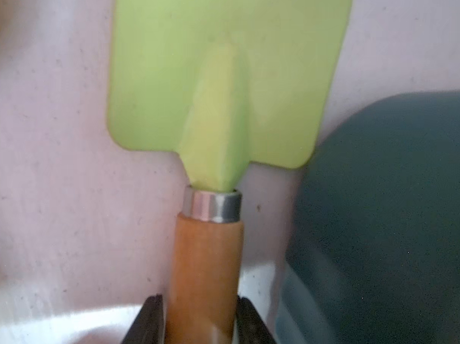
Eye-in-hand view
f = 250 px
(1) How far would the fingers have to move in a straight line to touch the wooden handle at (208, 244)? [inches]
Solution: The wooden handle at (208, 244) is 1.5 inches away.
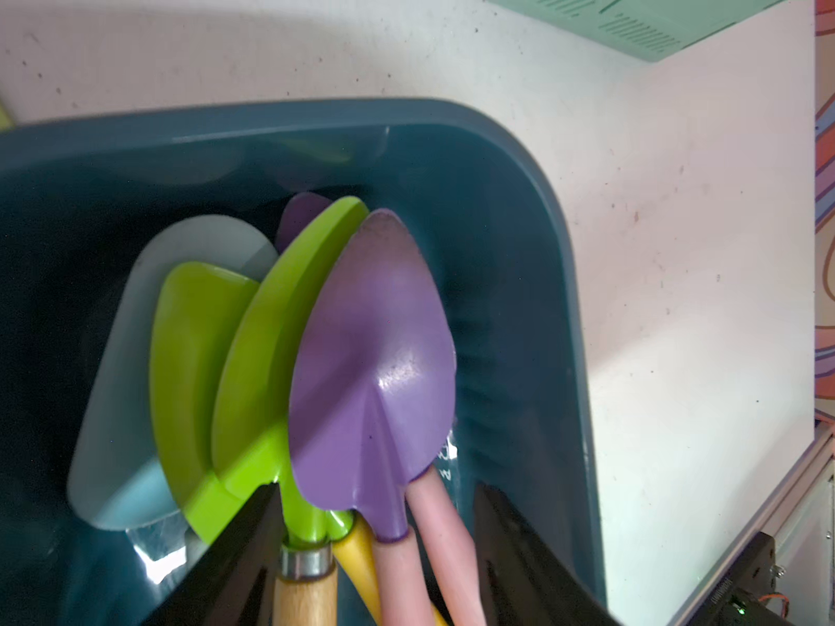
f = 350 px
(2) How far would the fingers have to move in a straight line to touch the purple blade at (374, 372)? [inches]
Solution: The purple blade at (374, 372) is 1.6 inches away.
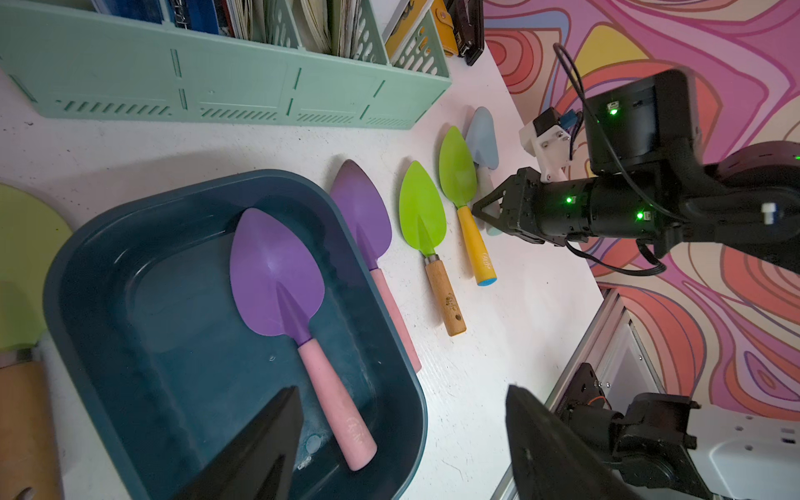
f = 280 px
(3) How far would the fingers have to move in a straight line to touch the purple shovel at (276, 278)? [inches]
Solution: The purple shovel at (276, 278) is 7.3 inches away.
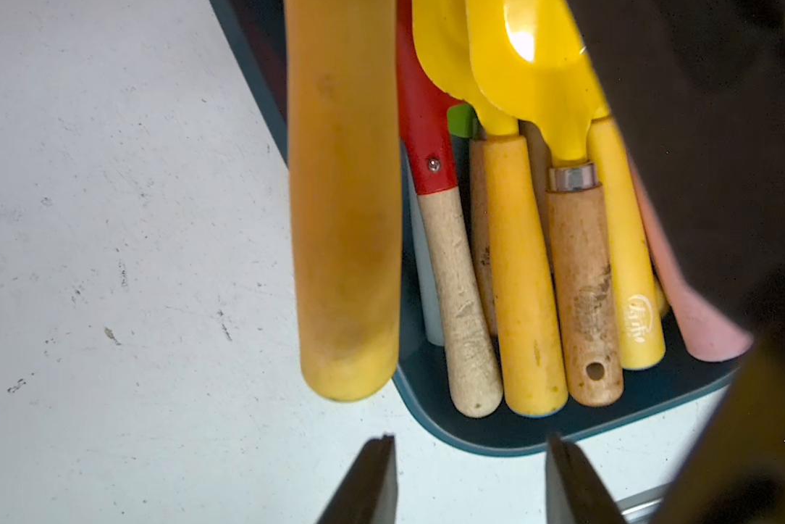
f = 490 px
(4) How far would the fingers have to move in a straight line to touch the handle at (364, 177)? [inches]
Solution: The handle at (364, 177) is 2.3 inches away.
